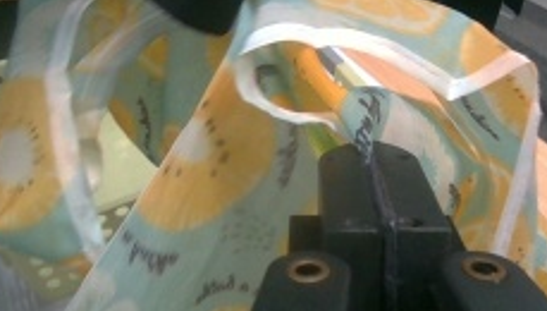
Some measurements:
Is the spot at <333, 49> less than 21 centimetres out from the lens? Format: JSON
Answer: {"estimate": true}
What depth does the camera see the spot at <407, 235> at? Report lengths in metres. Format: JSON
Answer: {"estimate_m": 0.078}
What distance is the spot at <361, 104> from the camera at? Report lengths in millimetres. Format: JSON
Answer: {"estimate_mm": 131}
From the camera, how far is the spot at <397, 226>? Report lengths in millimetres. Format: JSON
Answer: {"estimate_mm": 80}
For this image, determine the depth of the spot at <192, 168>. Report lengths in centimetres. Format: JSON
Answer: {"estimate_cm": 14.3}
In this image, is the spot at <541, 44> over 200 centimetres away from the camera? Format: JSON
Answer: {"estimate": false}
